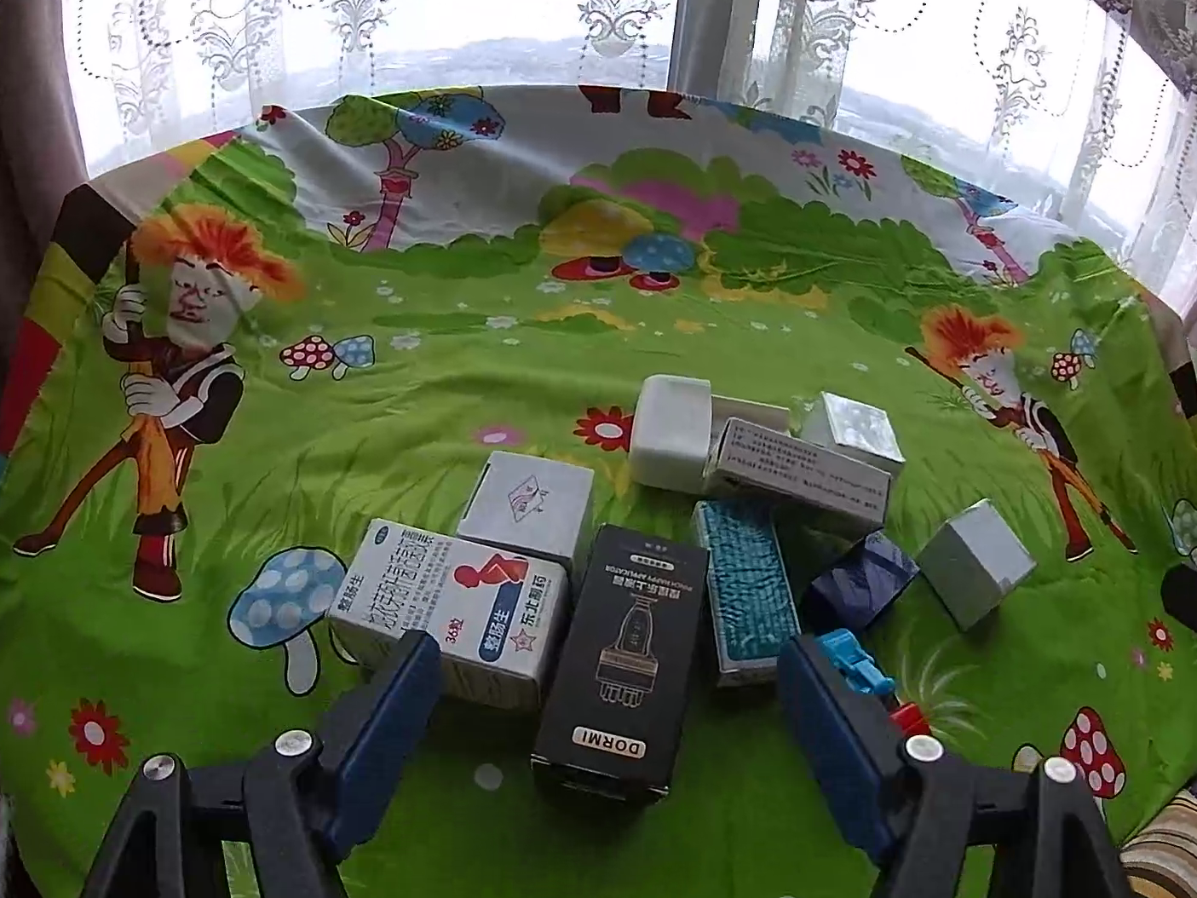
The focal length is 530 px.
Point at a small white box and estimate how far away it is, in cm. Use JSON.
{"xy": [528, 504], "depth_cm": 17.5}
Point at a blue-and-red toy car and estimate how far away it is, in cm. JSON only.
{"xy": [863, 674], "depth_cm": 15.6}
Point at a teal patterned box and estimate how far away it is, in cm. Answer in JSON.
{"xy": [743, 589], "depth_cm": 17.8}
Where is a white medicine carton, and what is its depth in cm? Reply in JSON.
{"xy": [455, 613], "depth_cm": 14.7}
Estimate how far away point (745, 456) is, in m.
0.19
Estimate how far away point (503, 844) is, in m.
0.14
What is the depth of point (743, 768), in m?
0.16
